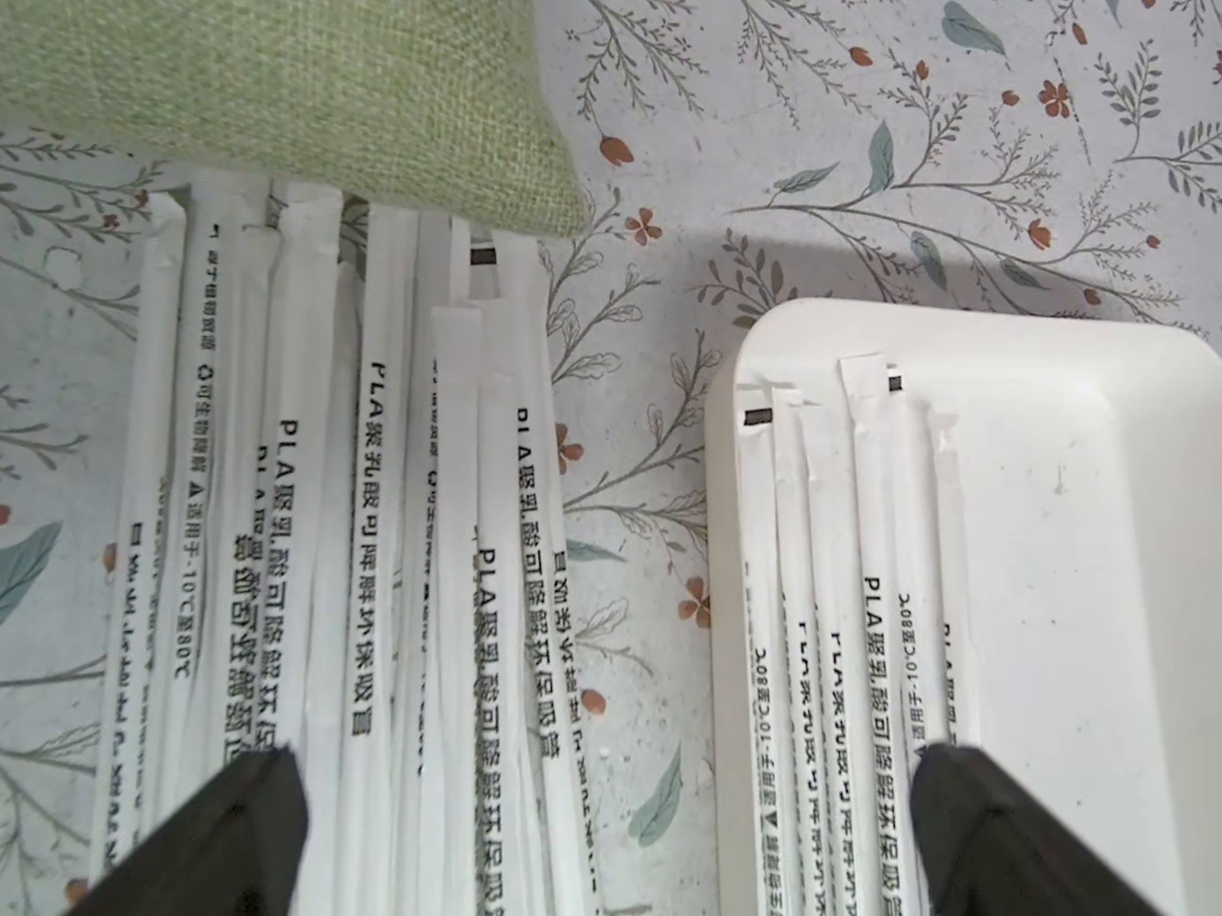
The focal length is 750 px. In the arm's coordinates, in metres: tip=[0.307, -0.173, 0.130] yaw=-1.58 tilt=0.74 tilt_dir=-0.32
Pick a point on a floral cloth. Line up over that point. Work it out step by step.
Floral cloth: pixel (1075, 108)
Spot straight below the gripper: (512, 664)
Offset right in the picture ≈ 0.223 m
Offset up in the picture ≈ 0.191 m
Picture right, in the arm's axes = (cos(yaw), sin(yaw)) = (cos(-1.58), sin(-1.58)) = (-0.009, -1.000)
Picture up, in the arm's axes = (-sin(yaw), cos(yaw)) = (1.000, -0.009)
Move = offset right × picture right + offset up × picture up = 0.223 × (-0.009, -1.000) + 0.191 × (1.000, -0.009) = (0.189, -0.225) m
New position = tip + move = (0.307, -0.173) + (0.189, -0.225) = (0.496, -0.398) m
Distance to move = √(0.189² + (-0.225)²) = 0.294 m
Lined up already (within 0.02 m)? 0.294 ≥ 0.02, so no
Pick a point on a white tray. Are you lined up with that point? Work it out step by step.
White tray: pixel (1127, 674)
Spot straight below the gripper: (512, 664)
Offset right in the picture ≈ 0.211 m
Offset up in the picture ≈ -0.012 m
Picture right, in the arm's axes = (cos(yaw), sin(yaw)) = (cos(-1.58), sin(-1.58)) = (-0.009, -1.000)
Picture up, in the arm's axes = (-sin(yaw), cos(yaw)) = (1.000, -0.009)
Move = offset right × picture right + offset up × picture up = 0.211 × (-0.009, -1.000) + (-0.012) × (1.000, -0.009) = (-0.014, -0.211) m
New position = tip + move = (0.307, -0.173) + (-0.014, -0.211) = (0.293, -0.384) m
Distance to move = √((-0.014)² + (-0.211)²) = 0.211 m
Lined up (within 0.02 m)? 0.211 ≥ 0.02, so no
